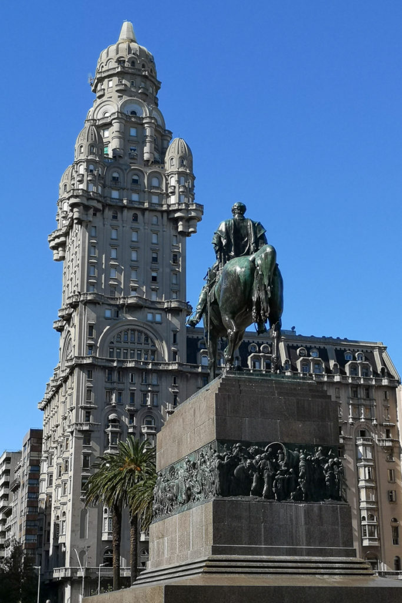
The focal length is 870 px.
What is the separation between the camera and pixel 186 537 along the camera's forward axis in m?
25.9

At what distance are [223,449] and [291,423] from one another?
221 cm

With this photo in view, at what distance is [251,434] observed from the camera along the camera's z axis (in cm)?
2530

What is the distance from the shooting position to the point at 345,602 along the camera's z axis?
2225 cm

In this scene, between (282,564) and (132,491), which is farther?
(132,491)

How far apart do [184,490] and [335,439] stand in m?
4.90

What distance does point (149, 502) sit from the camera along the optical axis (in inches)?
2477

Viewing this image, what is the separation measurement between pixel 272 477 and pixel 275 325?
5.41 m

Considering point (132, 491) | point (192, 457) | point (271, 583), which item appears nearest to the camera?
point (271, 583)

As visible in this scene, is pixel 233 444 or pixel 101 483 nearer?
pixel 233 444

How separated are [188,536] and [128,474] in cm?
4446

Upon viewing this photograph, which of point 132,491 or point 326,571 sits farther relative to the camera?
point 132,491

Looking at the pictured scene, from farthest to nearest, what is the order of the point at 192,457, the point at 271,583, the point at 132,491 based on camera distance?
the point at 132,491
the point at 192,457
the point at 271,583

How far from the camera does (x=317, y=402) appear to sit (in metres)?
26.2

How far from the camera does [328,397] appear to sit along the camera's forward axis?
1047 inches

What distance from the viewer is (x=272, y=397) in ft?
84.9

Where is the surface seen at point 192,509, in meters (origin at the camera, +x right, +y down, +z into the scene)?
(-0.24, 6.12, 25.78)

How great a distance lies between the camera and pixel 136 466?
229 ft

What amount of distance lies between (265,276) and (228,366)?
311 cm

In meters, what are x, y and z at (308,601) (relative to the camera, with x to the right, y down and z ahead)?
(2.72, 7.58, 22.06)

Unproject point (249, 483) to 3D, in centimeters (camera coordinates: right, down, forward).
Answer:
(137, 514, 2472)

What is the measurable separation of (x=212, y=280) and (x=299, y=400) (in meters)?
6.77

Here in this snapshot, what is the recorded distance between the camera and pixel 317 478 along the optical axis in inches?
995
